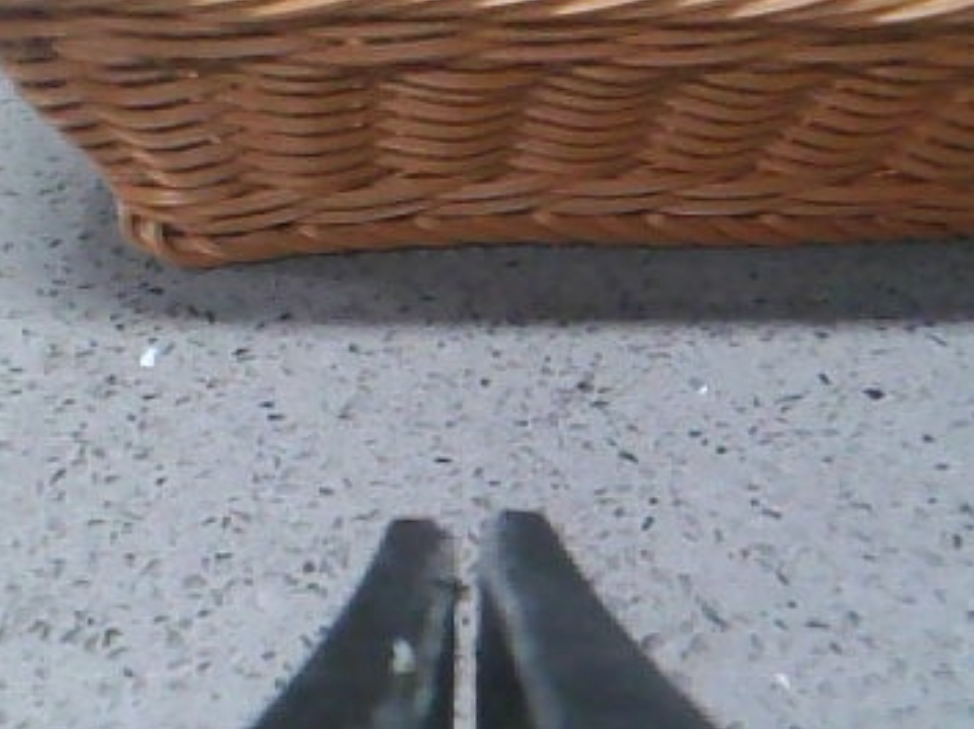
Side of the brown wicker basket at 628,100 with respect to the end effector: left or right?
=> right
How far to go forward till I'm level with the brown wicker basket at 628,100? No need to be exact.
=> 103 millimetres
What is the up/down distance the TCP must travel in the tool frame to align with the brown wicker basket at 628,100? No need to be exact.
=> up 27 millimetres
